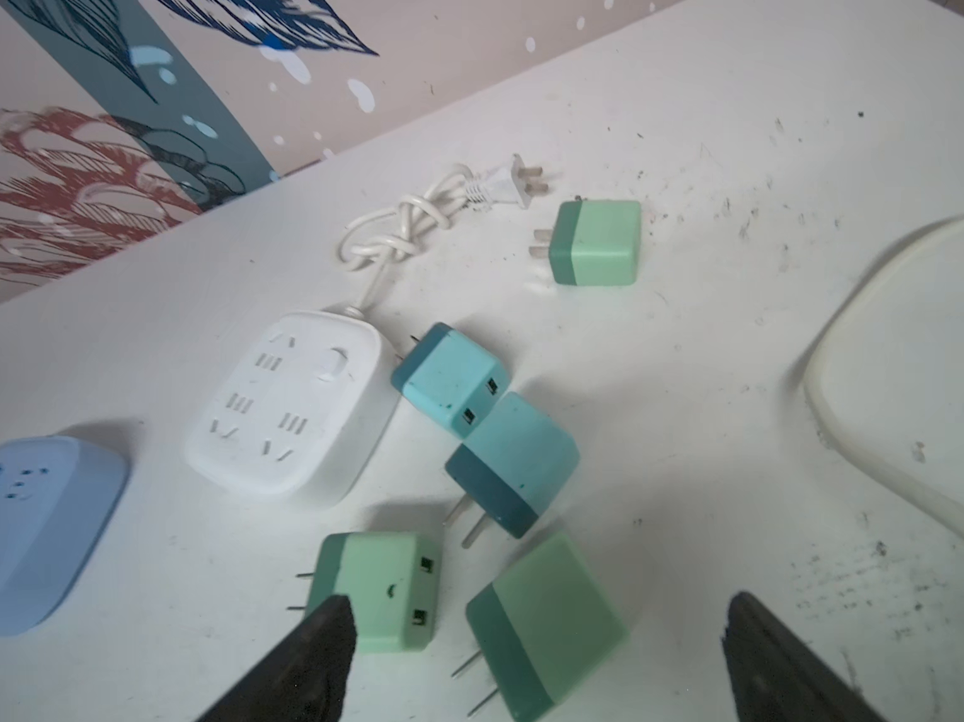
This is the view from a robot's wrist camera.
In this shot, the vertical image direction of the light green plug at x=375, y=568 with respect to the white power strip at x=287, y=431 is down.
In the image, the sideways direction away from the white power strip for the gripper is right.
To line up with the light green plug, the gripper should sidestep left.
